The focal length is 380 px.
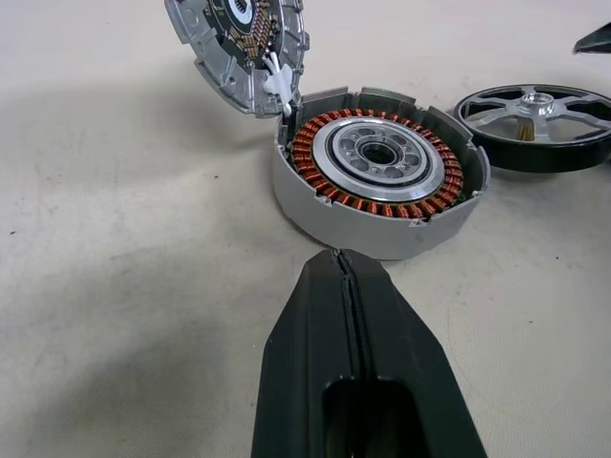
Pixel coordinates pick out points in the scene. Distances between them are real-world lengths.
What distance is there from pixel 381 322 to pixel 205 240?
0.105m

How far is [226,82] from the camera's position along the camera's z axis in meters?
0.134

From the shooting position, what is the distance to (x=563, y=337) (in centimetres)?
14.1

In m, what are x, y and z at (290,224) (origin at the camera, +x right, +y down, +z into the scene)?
(-0.007, -0.002, 0.167)

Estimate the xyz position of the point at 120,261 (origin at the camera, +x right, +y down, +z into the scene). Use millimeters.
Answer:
(-72, 12, 144)

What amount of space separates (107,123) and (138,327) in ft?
0.405

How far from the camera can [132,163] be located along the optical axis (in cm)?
17.9

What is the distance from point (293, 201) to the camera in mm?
155

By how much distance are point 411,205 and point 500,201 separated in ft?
0.227

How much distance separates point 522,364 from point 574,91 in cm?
16.9

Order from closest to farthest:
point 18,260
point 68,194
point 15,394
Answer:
point 15,394
point 18,260
point 68,194

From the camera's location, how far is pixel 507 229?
6.95 inches

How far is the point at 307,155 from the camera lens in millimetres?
163

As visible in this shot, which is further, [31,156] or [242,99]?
[31,156]

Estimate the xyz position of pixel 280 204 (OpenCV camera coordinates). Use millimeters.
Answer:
(-12, -12, 174)

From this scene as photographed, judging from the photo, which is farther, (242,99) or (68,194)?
(68,194)

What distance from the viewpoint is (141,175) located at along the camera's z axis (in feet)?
0.574

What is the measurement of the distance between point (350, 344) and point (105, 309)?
0.104 meters

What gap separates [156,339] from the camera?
0.126 meters

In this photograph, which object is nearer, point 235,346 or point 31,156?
point 235,346

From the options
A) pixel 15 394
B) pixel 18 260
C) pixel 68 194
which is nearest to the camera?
pixel 15 394

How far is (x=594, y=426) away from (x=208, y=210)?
16.3cm

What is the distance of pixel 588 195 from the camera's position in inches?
7.86
